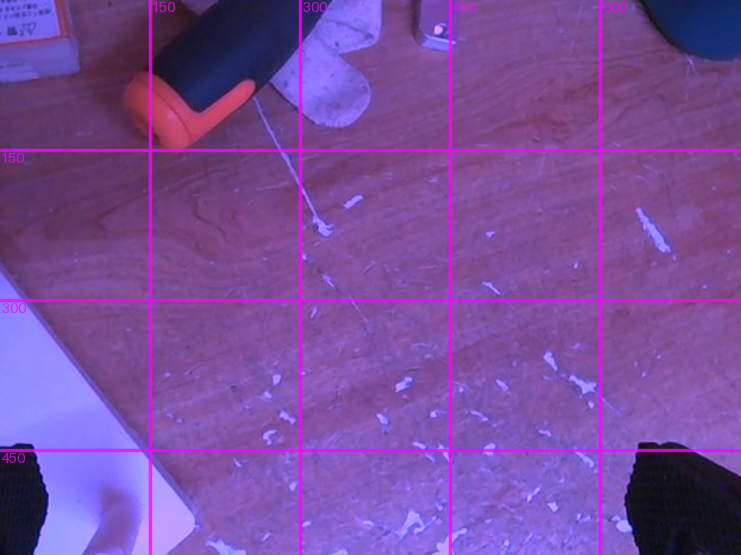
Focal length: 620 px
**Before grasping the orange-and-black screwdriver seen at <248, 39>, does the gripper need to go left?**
Yep.

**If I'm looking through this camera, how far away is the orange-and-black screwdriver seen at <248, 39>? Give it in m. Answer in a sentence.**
The depth is 0.243 m.

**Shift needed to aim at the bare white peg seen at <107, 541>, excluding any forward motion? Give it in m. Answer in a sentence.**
Correction is 0.066 m to the left and 0.079 m down.

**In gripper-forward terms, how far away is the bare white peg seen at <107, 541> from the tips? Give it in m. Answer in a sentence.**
That'd be 0.051 m.

